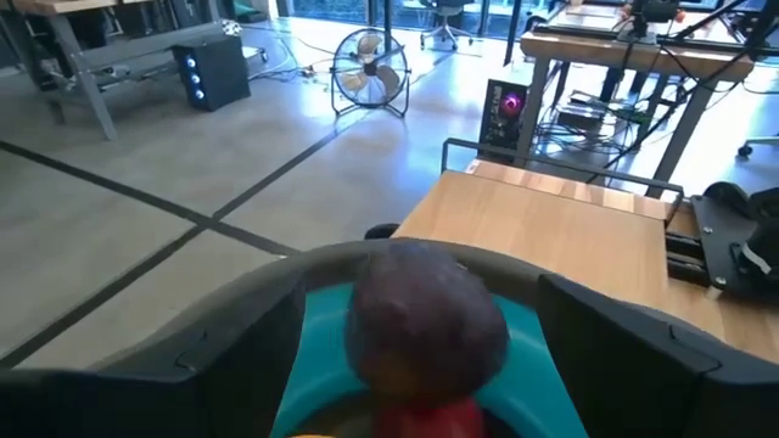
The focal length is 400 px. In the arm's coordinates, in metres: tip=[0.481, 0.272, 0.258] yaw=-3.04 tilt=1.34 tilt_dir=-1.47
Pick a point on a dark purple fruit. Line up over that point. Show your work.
Dark purple fruit: pixel (420, 363)
Going straight down, the gripper lands at: (426, 357)
Gap right in the picture: about -0.002 m
Gap up in the picture: about 0.000 m
Picture right, in the arm's axes = (cos(yaw), sin(yaw)) = (cos(-3.04), sin(-3.04)) = (-0.995, -0.101)
Picture up, in the arm's axes = (-sin(yaw), cos(yaw)) = (0.101, -0.995)
Move = gap right * picture right + gap up * picture up = -0.002 * (-0.995, -0.101) + 0.000 * (0.101, -0.995) = (0.002, 0.000) m
Target = tip + move = (0.481, 0.272) + (0.002, 0.000) = (0.483, 0.272) m
Length of the move = sqrt(0.002^2 + 0.000^2) = 0.002 m
Lined up already (within 0.02 m)? 0.002 < 0.02, so yes
